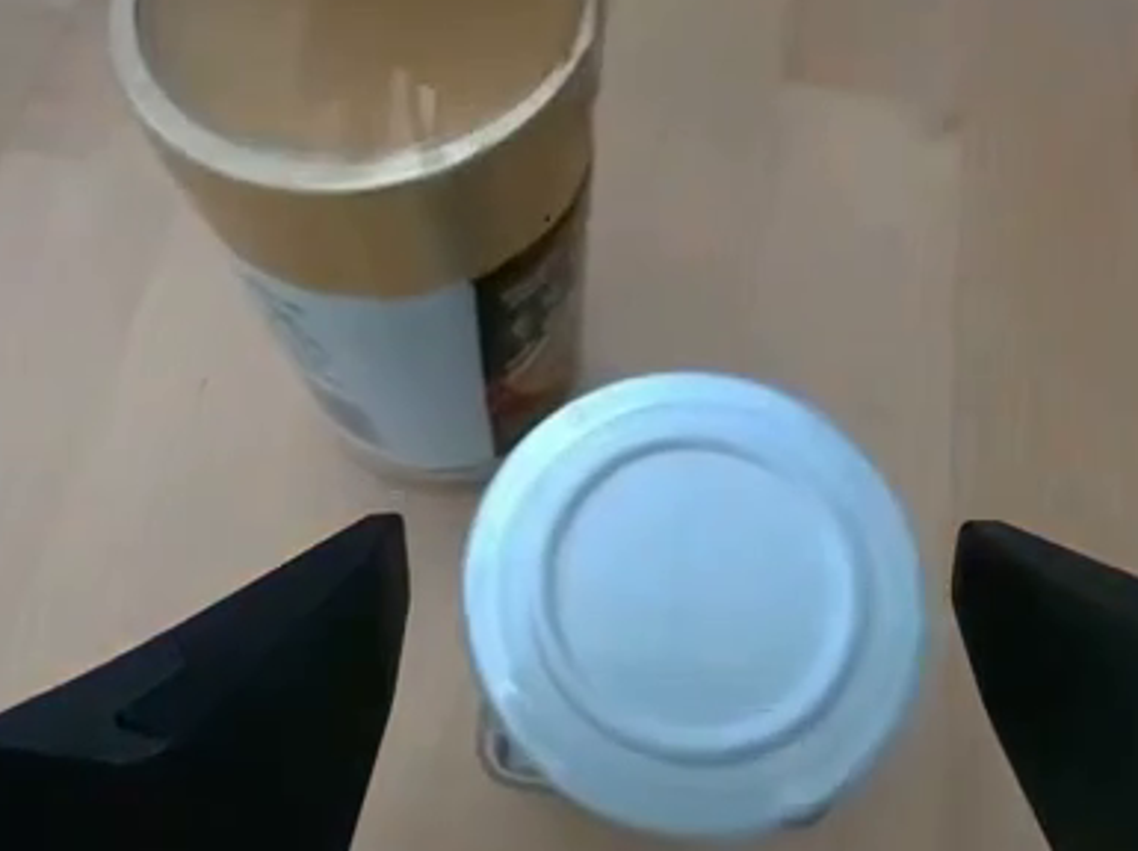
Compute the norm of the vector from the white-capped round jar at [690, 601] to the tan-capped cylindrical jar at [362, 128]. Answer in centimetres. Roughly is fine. I'd say 7 centimetres.
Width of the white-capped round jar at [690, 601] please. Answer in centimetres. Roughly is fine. About 4 centimetres across.
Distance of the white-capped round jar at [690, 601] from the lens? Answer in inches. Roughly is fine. Depth: 3 inches.
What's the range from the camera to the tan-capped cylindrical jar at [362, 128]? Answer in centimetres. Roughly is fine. That's 11 centimetres.
